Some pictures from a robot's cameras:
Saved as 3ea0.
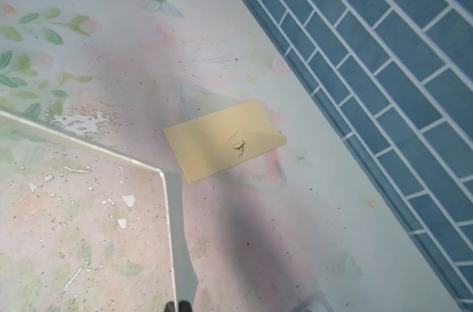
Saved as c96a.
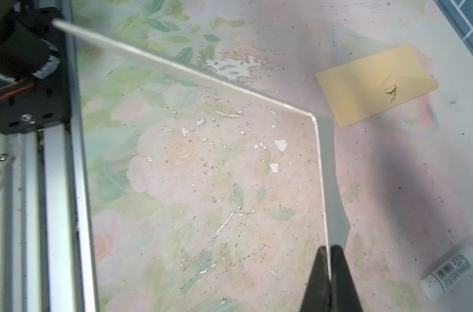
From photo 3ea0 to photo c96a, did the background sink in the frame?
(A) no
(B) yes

(A)

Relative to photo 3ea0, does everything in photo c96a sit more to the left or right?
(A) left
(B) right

(B)

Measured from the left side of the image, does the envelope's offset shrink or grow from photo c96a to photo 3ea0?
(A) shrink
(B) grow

(A)

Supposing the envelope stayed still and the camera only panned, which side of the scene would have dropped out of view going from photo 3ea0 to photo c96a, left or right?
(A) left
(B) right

(B)

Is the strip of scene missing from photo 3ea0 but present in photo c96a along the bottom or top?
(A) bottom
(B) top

(A)

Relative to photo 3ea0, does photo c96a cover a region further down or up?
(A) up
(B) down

(B)

